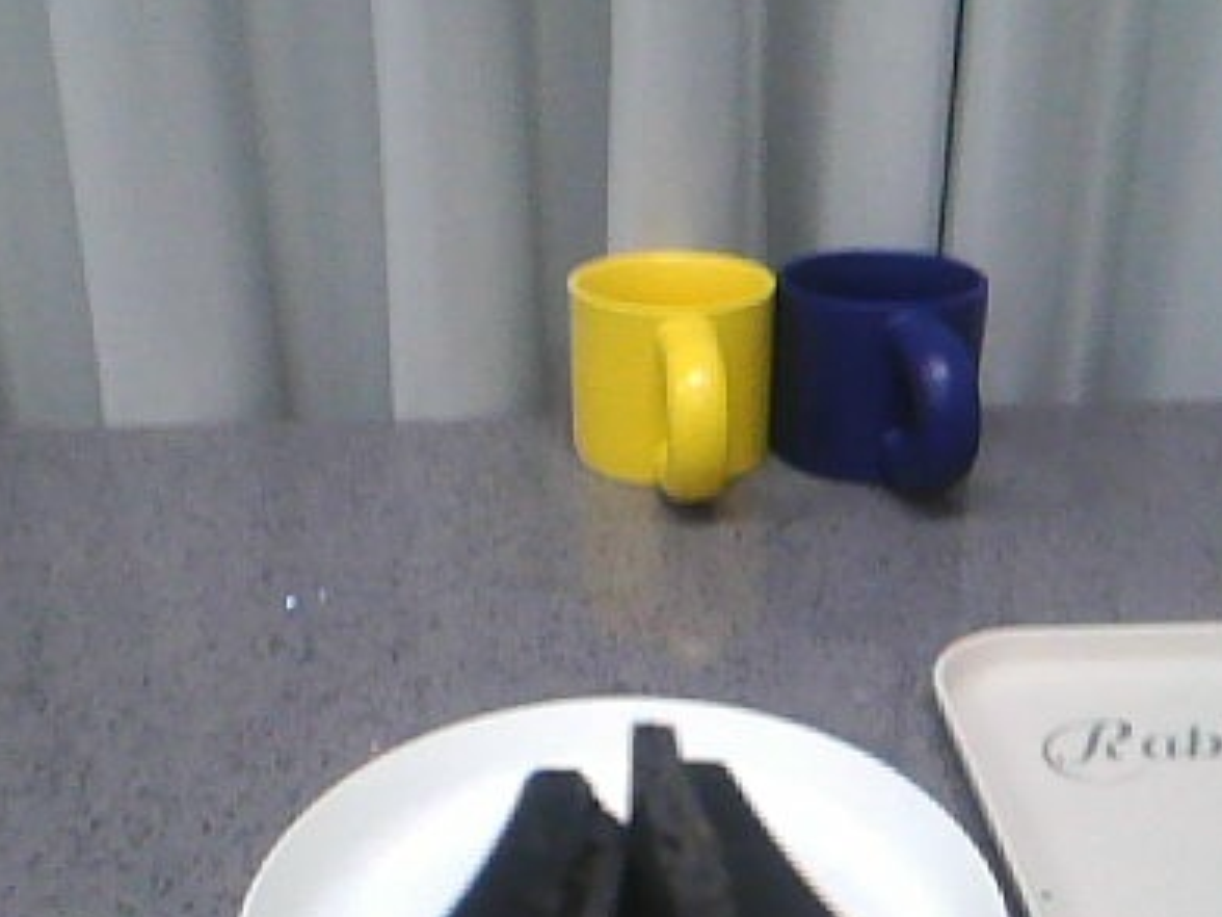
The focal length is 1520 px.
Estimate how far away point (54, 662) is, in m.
0.525
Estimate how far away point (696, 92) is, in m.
0.661
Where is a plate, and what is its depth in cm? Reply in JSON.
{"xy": [356, 884], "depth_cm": 40.6}
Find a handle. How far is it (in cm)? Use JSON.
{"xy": [696, 385], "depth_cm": 58.9}
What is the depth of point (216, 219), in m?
0.695
